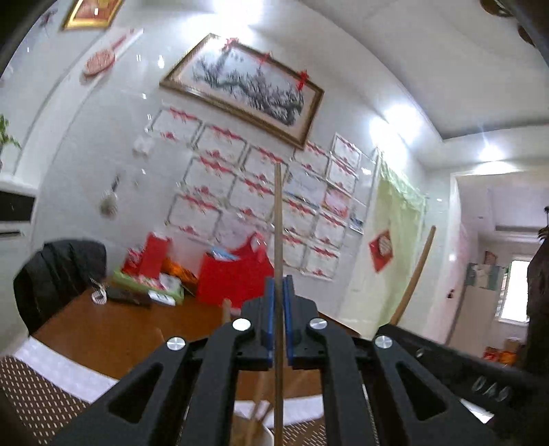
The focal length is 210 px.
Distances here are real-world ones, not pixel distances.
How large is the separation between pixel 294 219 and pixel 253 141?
19.82 inches

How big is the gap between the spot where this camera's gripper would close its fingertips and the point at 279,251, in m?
0.021

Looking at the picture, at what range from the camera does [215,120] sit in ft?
3.280

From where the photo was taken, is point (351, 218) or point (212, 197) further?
point (351, 218)

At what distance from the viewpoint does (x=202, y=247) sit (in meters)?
1.002

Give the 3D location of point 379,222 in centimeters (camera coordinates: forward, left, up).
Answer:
(161.6, -85.8, 5.9)

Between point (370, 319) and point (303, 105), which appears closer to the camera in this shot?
point (303, 105)

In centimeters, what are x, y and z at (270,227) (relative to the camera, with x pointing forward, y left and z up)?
(115.6, 2.9, 0.9)

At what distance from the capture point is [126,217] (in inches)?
32.69

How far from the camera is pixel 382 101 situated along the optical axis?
1442 mm

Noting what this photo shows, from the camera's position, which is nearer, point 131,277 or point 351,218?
point 131,277

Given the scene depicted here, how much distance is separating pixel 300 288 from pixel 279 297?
1.180 meters

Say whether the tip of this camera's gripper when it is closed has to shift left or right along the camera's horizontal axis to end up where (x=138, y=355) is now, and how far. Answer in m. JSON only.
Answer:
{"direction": "left", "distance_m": 0.279}

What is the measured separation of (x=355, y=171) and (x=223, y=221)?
100.4 cm

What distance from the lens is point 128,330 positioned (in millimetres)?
370

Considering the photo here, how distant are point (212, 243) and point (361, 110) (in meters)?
1.565

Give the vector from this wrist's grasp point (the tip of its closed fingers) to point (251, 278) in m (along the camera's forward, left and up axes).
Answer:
(0.771, 0.106, -0.179)

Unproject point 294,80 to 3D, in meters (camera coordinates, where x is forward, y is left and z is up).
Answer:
(1.184, -0.123, 1.025)

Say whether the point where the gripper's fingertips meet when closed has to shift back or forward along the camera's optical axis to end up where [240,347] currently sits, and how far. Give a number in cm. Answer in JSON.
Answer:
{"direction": "back", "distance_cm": 5.9}

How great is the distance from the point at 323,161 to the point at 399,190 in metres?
0.896

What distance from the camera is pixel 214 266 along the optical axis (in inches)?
33.63

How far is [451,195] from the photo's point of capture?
1.643 m

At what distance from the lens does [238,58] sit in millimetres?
1011

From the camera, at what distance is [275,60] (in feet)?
3.647

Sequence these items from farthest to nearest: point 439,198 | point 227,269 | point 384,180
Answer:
point 439,198, point 384,180, point 227,269

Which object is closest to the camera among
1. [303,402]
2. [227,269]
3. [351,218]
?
[303,402]

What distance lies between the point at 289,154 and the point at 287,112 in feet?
0.939
